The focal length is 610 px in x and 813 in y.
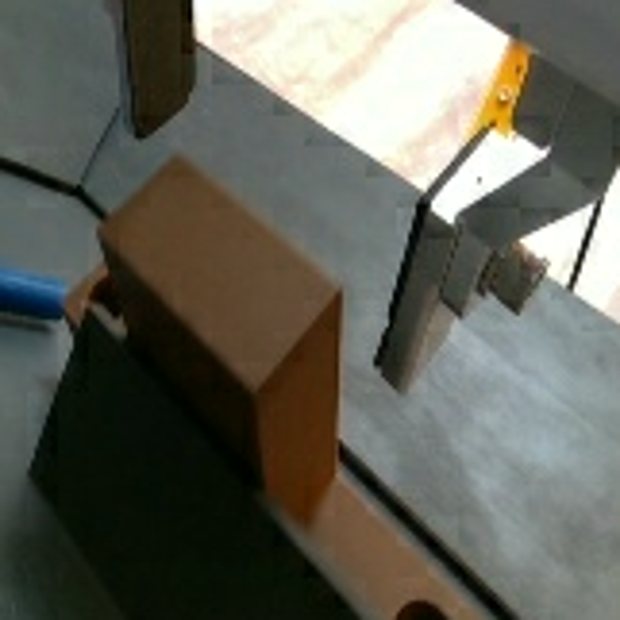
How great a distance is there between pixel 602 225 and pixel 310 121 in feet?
0.850

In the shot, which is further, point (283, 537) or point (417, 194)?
point (417, 194)

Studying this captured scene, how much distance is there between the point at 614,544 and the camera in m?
0.367

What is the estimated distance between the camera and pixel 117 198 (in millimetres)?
505

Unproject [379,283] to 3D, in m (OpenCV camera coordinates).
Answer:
(0.051, -0.015, 0.463)

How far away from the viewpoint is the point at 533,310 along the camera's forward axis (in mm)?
455

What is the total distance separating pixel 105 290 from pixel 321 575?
5.76 inches

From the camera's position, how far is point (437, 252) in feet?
0.354

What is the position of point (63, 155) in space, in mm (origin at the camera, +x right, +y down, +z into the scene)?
(-209, -99, 493)

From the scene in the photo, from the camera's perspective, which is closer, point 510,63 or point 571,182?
point 571,182

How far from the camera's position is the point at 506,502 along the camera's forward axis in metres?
0.377

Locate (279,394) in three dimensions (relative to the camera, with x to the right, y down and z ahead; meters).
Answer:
(-0.007, 0.015, 0.140)

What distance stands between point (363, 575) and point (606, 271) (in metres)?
0.437

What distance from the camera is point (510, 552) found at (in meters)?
0.361

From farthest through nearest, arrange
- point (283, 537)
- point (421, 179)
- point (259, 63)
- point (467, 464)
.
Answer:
point (259, 63) → point (421, 179) → point (467, 464) → point (283, 537)

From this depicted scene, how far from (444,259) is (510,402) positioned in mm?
329

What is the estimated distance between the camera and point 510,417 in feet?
1.338

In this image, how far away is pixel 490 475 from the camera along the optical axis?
38.5 cm

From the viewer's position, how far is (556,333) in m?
0.446

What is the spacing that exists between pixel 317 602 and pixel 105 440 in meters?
0.074

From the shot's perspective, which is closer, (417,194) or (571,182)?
(571,182)

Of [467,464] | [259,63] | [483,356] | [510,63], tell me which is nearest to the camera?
[467,464]
